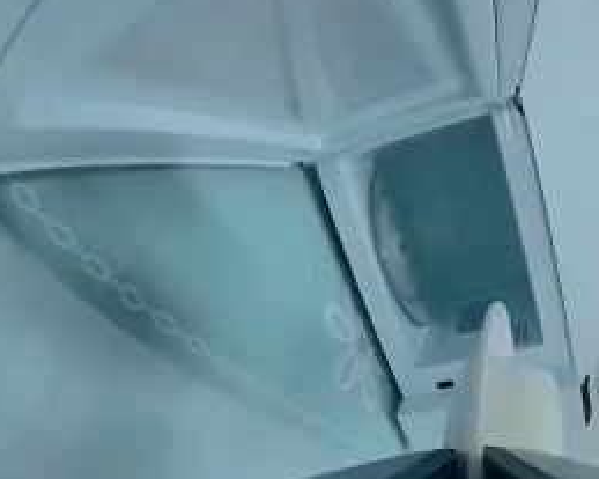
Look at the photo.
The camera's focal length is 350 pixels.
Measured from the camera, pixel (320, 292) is 40.0 cm away.
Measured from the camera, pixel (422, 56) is 21.7 cm away.
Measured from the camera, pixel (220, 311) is 28.2 cm away.
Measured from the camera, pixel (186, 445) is 21.6 cm away.
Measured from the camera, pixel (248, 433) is 25.8 cm away.
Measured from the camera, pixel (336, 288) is 43.2 cm away.
